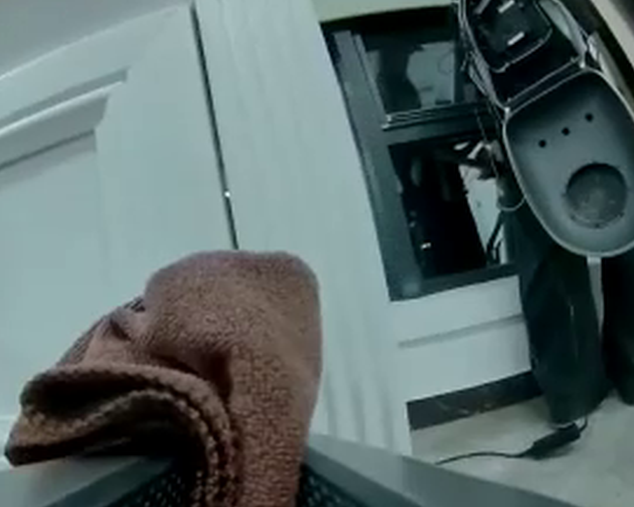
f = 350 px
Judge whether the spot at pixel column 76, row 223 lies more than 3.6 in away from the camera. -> yes
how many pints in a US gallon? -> 8 pints
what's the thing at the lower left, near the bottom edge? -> A brown cloth, probably a towel
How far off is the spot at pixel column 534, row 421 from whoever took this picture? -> 35.1 in.
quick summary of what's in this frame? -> A brown cloth is draped over a grey edge in front of white panelling, with a dark-framed glass unit and a person in dark trousers partly hidden by a grey and black device on the right.
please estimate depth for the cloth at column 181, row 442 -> It's 2.9 in away.
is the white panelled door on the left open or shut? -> It looks shut.
